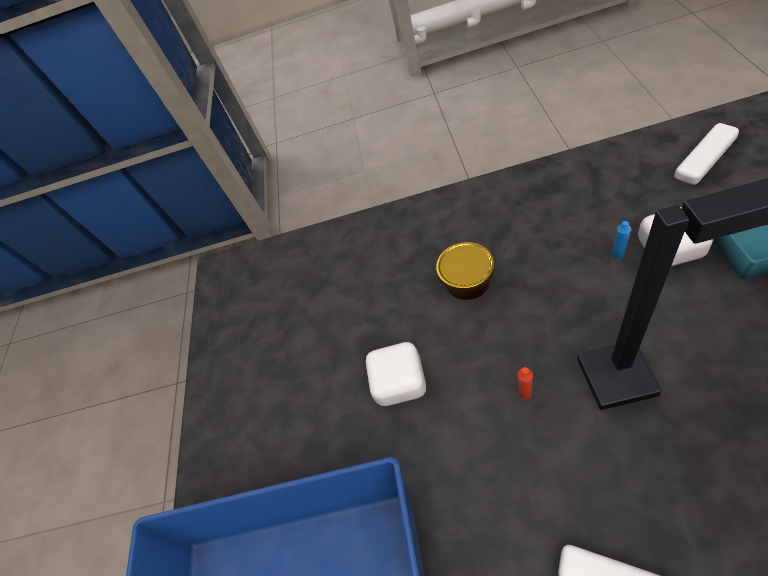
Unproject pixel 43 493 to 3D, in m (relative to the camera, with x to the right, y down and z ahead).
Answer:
(-1.243, 0.750, 1.780)

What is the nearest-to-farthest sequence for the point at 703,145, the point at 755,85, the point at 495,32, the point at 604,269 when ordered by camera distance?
the point at 604,269
the point at 703,145
the point at 755,85
the point at 495,32

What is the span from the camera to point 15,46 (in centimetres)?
155.1

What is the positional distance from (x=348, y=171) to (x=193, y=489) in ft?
6.032

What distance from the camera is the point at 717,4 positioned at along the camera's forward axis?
2.468 metres

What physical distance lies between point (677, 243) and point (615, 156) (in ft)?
2.000

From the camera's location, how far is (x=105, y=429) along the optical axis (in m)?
1.875

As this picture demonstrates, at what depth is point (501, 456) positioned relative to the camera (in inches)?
28.78

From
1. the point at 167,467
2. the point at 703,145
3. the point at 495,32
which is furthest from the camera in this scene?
the point at 495,32

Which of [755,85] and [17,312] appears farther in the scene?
[17,312]

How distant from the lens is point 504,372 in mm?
805

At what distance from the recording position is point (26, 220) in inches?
81.20

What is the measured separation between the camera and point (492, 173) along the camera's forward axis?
1.071 meters

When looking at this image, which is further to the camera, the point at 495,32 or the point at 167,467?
the point at 495,32

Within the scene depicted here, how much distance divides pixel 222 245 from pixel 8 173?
83.6 centimetres

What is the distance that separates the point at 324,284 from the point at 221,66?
1674mm

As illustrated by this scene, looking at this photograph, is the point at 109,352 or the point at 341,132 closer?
the point at 109,352

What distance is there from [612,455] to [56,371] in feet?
7.364

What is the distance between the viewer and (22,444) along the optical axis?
1.928 m

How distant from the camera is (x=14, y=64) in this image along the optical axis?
5.171 feet

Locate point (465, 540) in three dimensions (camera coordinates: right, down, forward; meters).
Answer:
(0.114, 0.352, 0.679)

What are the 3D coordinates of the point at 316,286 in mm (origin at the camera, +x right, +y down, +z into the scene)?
(-139, -3, 1006)

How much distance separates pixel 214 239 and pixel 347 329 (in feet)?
5.114
